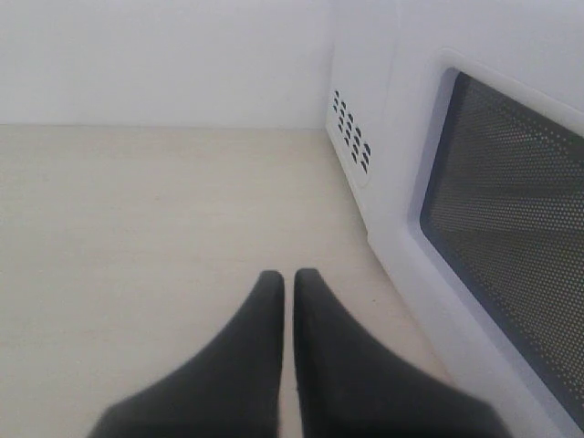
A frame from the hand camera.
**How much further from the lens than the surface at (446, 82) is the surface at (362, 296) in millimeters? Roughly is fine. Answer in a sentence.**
I'd say 78 millimeters.

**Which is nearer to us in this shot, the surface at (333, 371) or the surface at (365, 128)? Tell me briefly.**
Going with the surface at (333, 371).

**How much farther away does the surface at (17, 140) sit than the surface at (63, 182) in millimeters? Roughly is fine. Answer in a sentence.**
The surface at (17, 140) sits 76 millimeters further back.

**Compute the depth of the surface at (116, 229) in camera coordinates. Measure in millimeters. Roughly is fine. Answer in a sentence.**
I'd estimate 414 millimeters.

